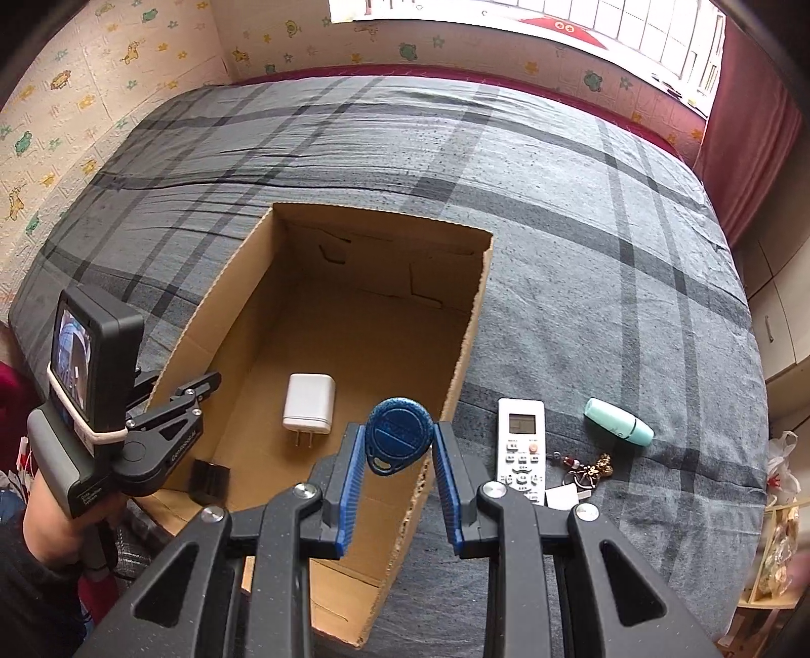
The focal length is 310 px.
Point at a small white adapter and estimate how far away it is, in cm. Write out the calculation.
Position in the image: (310, 394)
Opposite edges: (305, 432), (312, 373)
Span in pixels = √((312 - 305)² + (432 - 373)²) = 59 px
Physical span ≈ 5.4 cm
Distance = focal length · physical span / span in pixels = 310 · 5.4 / 59 = 28.4 cm
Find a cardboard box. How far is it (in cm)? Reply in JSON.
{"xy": [364, 298], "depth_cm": 33.8}
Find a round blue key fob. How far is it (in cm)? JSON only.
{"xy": [398, 425], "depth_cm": 12.1}
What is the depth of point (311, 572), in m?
0.20
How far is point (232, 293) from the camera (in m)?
0.25
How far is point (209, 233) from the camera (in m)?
0.41
